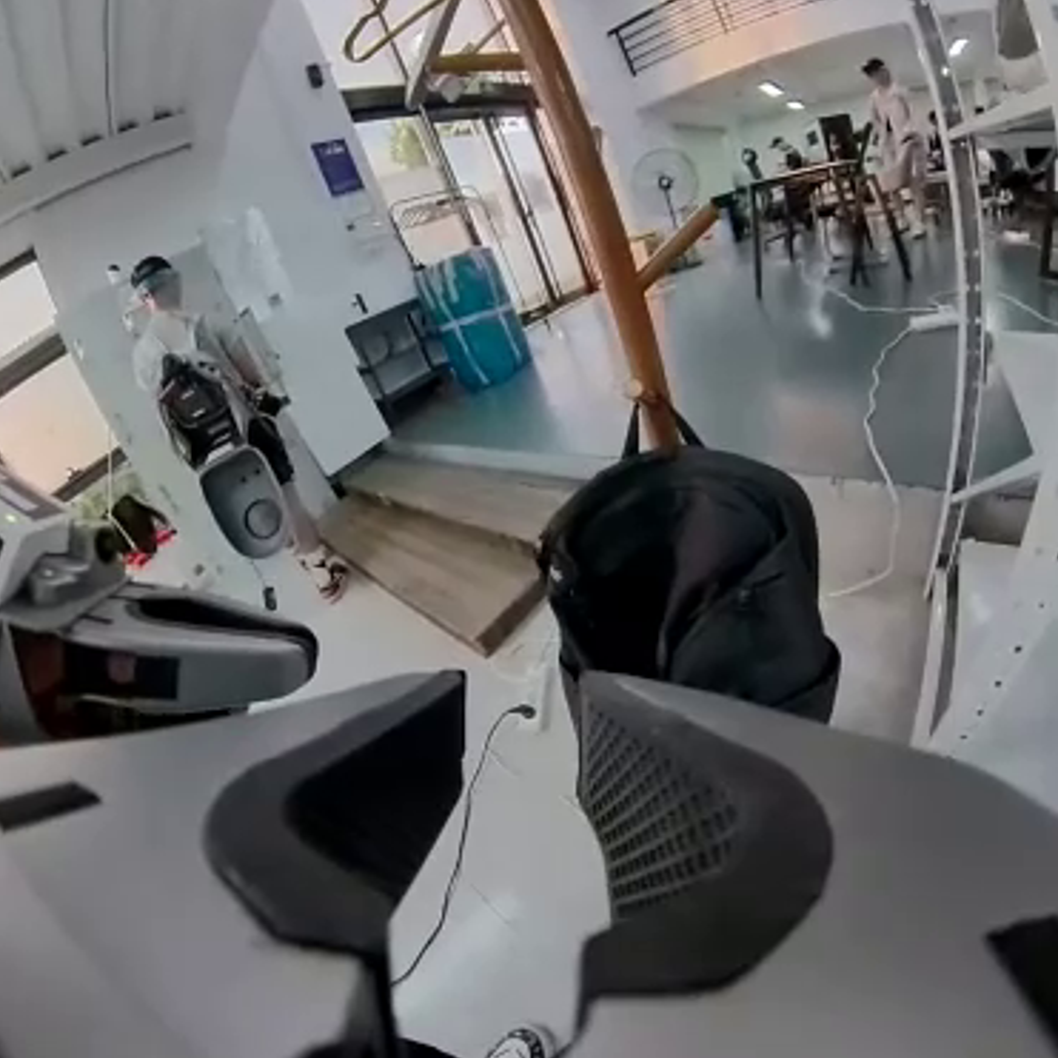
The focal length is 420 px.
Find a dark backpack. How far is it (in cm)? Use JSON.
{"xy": [682, 563], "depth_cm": 39.0}
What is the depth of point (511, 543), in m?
1.49
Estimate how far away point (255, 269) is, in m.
2.31
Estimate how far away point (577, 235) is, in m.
4.49
